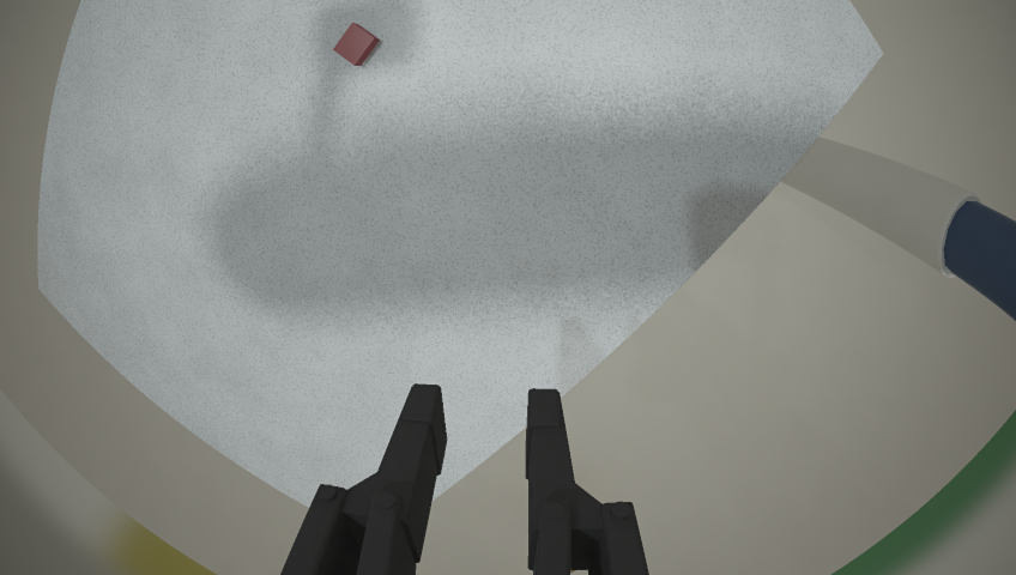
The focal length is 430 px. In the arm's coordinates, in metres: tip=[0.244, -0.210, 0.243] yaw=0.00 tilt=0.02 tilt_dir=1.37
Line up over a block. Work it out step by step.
Block: at (356, 44)
Going straight down, the gripper lands at: (505, 235)
Error right in the image ≈ -0.090 m
Error up in the image ≈ 0.129 m
Image right, in the arm's axes = (cos(yaw), sin(yaw)) = (cos(0.00), sin(0.00)) = (1.000, 0.000)
Image up, in the arm's axes = (-sin(yaw), cos(yaw)) = (0.000, 1.000)
Move = error right × image right + error up × image up = -0.090 × (1.000, 0.000) + 0.129 × (0.000, 1.000) = (-0.090, 0.129) m
New position = tip + move = (0.244, -0.210) + (-0.090, 0.129) = (0.154, -0.081) m
Distance to move = √((-0.090)² + 0.129²) = 0.157 m
Lined up before the move (within 0.02 m)? 0.157 ≥ 0.02, so no
